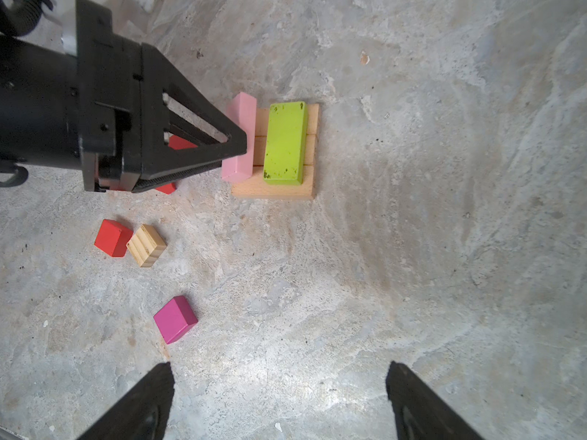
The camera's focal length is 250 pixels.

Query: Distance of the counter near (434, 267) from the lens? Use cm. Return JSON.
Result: {"estimate_cm": 19.0}
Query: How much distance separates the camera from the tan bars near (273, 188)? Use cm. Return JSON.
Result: {"estimate_cm": 21.5}
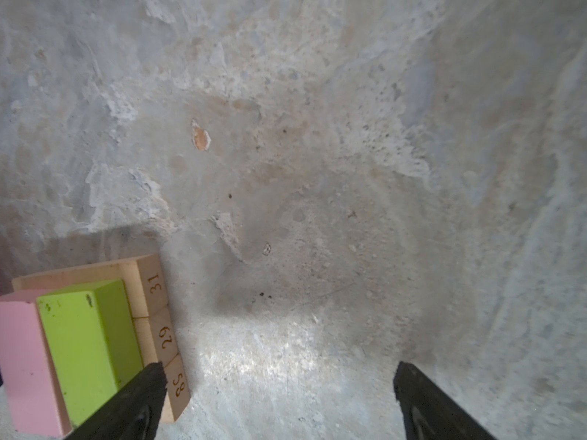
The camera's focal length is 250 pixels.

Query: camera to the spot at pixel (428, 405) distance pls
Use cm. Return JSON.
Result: {"estimate_cm": 6.9}
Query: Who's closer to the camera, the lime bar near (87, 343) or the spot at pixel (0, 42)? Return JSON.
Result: {"estimate": "lime bar near (87, 343)"}
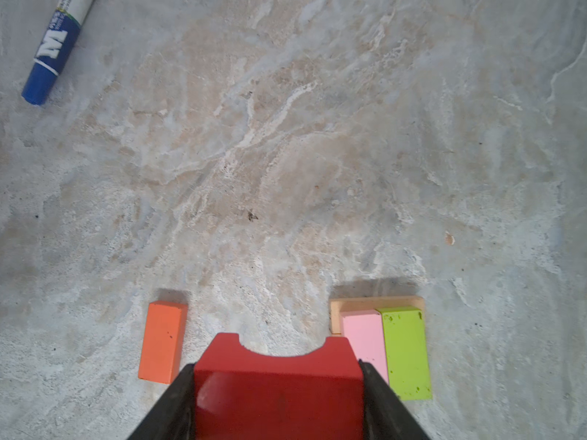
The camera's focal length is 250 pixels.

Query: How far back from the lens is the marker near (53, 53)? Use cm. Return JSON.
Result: {"estimate_cm": 23.3}
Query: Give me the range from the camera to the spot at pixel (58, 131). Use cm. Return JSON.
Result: {"estimate_cm": 23.8}
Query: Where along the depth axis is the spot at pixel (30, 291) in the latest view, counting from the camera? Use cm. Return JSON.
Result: {"estimate_cm": 21.6}
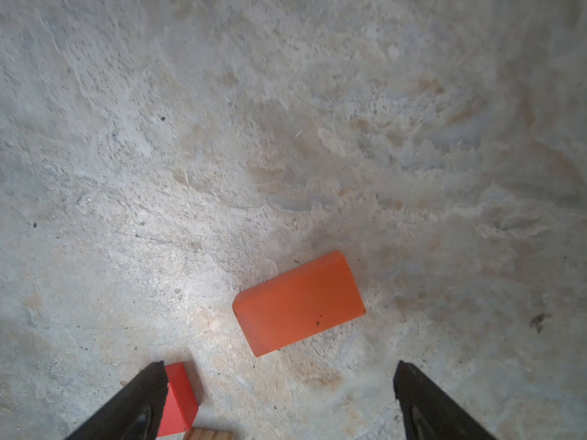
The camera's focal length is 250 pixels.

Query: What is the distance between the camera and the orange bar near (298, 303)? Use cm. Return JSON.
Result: {"estimate_cm": 11.7}
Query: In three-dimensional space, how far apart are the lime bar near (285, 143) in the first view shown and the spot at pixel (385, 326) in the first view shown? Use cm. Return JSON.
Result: {"estimate_cm": 15.5}
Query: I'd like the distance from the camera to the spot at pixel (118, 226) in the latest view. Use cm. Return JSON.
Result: {"estimate_cm": 12.7}
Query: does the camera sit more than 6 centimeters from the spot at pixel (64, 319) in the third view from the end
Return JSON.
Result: {"estimate": true}
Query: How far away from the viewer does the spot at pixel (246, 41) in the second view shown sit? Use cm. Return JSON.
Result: {"estimate_cm": 10.3}
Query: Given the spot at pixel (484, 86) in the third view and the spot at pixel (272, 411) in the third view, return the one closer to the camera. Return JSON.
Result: {"estimate": "spot at pixel (272, 411) in the third view"}
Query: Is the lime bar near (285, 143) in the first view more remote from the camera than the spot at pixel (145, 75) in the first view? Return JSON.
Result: {"estimate": true}
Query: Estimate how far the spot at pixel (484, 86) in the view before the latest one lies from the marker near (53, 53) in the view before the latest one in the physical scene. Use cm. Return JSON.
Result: {"estimate_cm": 40.3}
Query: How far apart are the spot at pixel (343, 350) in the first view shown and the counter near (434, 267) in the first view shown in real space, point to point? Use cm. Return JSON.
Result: {"estimate_cm": 9.2}
